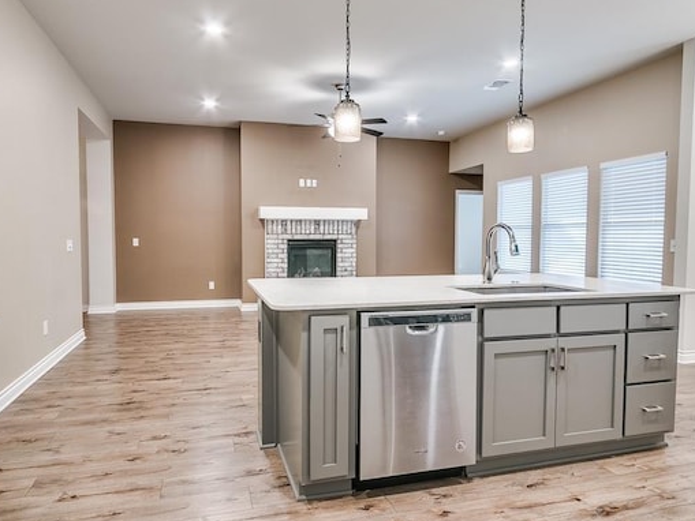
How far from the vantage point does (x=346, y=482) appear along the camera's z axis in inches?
87.8

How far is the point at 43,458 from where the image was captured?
8.64 feet

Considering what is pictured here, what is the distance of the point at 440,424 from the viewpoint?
7.42 ft

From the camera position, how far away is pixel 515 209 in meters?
7.09

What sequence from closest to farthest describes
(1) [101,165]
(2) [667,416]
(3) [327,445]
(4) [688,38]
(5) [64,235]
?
(3) [327,445], (2) [667,416], (4) [688,38], (5) [64,235], (1) [101,165]

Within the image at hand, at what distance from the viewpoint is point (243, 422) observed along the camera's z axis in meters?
3.12

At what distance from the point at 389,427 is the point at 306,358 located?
515 millimetres

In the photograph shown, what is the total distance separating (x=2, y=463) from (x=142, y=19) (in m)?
3.23

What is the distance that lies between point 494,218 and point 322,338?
19.8 feet

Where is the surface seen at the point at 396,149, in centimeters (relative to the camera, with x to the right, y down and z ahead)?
(91, -205, 883)

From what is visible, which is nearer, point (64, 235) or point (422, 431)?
point (422, 431)

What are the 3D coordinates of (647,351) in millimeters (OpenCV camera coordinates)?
(1627, 491, 2554)

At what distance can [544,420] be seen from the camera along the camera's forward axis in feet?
7.88

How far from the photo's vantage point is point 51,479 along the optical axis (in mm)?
2407

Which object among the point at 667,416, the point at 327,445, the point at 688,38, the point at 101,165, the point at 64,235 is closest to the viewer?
the point at 327,445

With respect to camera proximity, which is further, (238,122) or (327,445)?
(238,122)

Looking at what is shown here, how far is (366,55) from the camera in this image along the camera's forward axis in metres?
4.61

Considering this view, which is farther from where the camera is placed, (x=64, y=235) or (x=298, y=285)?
(x=64, y=235)

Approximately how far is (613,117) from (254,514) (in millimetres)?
5157

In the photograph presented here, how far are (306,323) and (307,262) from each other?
5557 millimetres

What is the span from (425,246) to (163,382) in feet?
19.8

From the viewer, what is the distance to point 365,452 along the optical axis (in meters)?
2.18

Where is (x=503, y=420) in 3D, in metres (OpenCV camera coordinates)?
(0.76, 0.78, 2.35)
